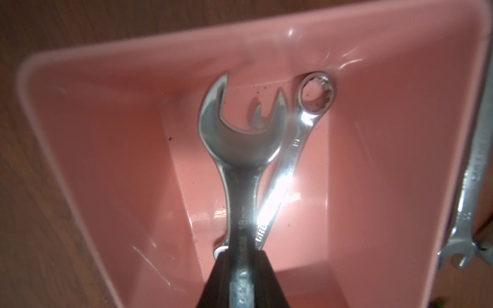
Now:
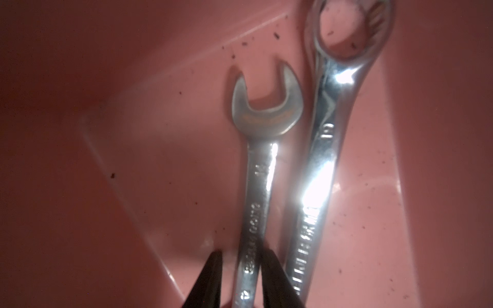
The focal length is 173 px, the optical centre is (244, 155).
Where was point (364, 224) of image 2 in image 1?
[307, 195]
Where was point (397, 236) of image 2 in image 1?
[323, 206]
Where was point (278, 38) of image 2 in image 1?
[282, 85]
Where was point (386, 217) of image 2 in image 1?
[319, 193]
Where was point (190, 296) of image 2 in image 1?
on the gripper
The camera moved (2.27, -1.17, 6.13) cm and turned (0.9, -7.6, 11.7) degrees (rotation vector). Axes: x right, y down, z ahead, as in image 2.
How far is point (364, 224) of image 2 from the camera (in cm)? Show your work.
In image 1: (307, 195)
Lens distortion: small
Without the rotation = (307, 195) rotated by (-0.9, 7.6, -11.7) degrees = (342, 184)
Disparity in y = 184 - 224 = -40 px
Pixels from centre = 184 - 155 = 29 px
Depth = (focal length * move down - pixels from centre * move ahead) / disparity = (173 * (-1.17) - 29 * 6.13) / (-40) = (-202.41 - 177.77) / (-40) = -380.18 / (-40) = 9.5 cm
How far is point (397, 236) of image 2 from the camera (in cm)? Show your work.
In image 1: (323, 206)
Lens distortion: small, but non-square pixels can throw off triangulation
Estimated depth: about 9.5 cm
